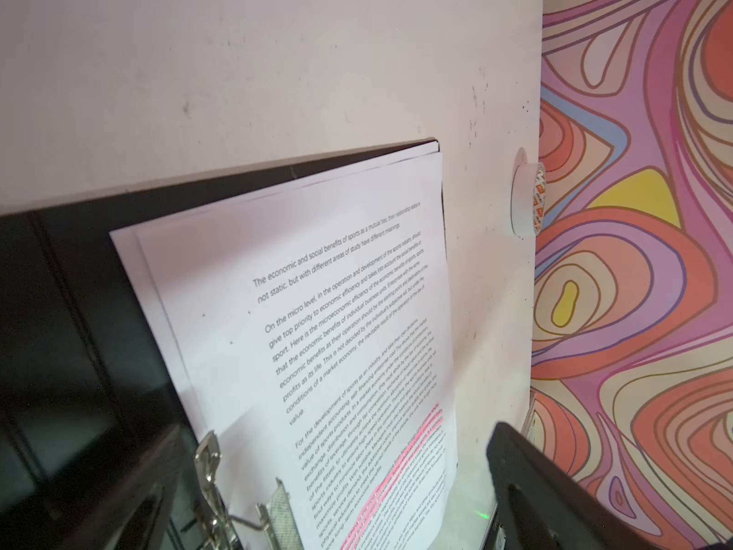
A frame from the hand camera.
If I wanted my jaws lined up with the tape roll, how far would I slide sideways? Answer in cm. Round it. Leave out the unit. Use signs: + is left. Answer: -26
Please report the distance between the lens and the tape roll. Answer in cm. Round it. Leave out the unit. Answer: 39
